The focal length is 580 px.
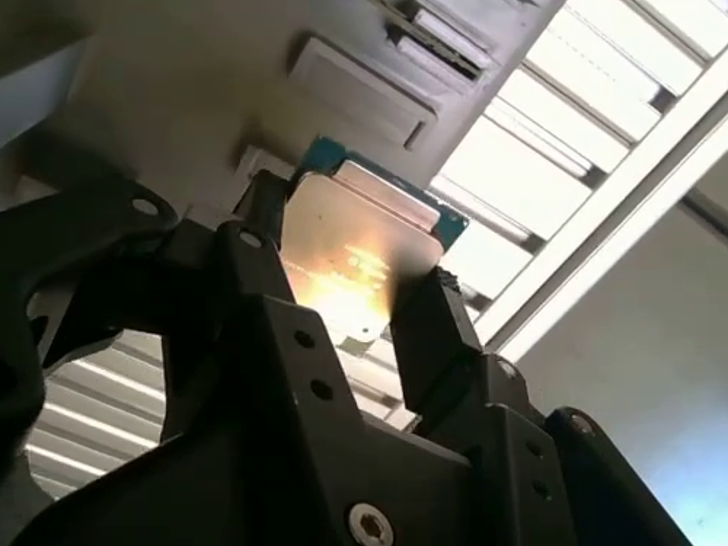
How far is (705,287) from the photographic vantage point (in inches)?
53.00

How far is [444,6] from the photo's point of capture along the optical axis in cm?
21.3

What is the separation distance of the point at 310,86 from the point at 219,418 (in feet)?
0.55

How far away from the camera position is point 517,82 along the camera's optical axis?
0.779 feet

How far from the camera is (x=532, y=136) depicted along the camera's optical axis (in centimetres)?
25.0

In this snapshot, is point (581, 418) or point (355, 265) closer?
point (581, 418)

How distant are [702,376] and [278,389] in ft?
5.52

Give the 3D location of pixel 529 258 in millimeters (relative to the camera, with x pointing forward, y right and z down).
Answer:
(283, 80, -7)

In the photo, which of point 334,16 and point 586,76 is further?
point 586,76

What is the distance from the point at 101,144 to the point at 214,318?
0.17 m

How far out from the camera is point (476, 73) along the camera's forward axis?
0.20 meters

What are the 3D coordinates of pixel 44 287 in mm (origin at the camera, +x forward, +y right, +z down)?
(79, -46, 2)

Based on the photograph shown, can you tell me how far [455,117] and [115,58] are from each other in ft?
0.44

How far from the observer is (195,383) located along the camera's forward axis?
96 millimetres

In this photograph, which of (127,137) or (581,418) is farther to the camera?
(127,137)

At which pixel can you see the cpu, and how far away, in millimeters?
(363, 229), 139 millimeters

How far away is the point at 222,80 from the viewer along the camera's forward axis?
0.725ft

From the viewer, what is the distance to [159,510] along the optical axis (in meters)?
0.06
